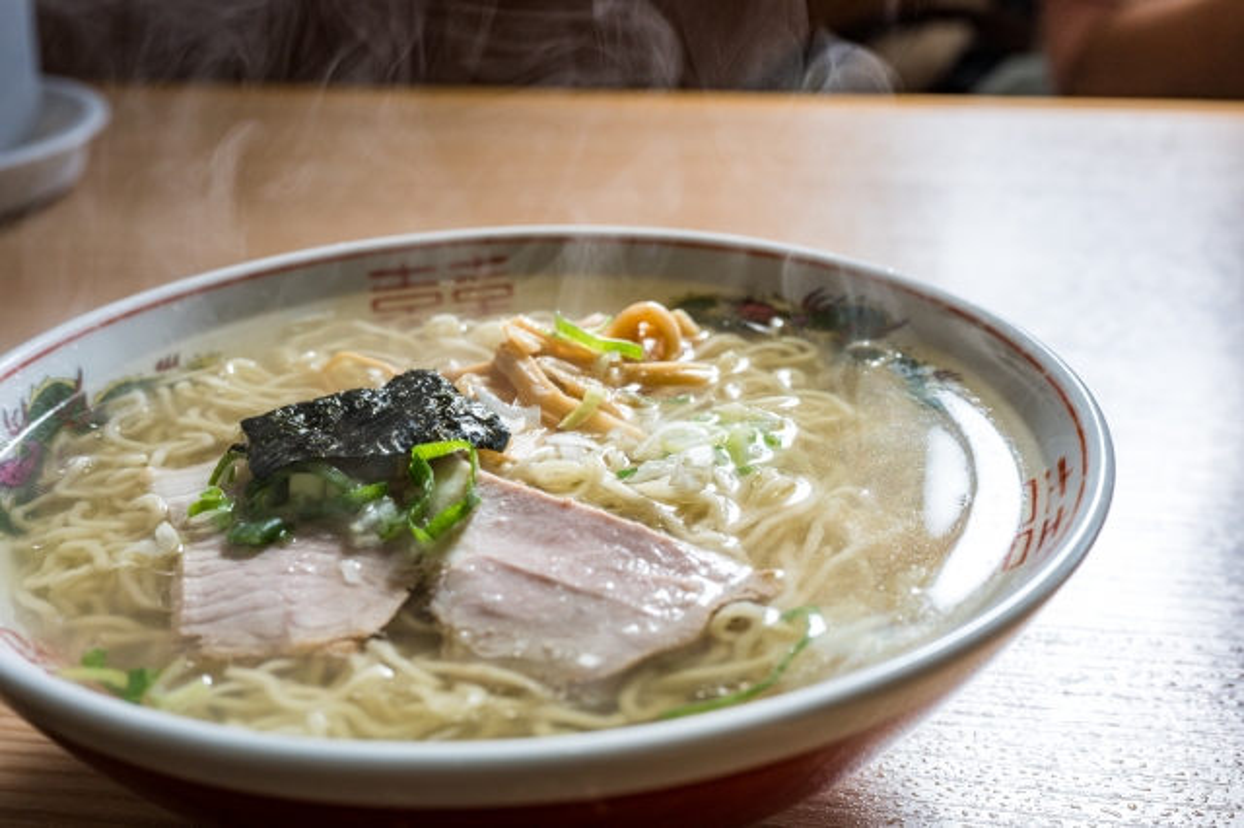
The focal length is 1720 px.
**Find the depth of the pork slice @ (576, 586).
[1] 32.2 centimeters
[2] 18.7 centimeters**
1

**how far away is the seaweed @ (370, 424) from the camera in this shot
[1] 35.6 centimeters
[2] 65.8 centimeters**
1

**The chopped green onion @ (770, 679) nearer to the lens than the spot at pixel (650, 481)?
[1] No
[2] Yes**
2

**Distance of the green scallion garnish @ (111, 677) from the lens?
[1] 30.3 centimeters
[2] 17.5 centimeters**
1

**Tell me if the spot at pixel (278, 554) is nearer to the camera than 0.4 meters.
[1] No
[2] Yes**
2

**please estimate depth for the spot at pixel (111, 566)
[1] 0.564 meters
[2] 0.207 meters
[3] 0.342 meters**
3

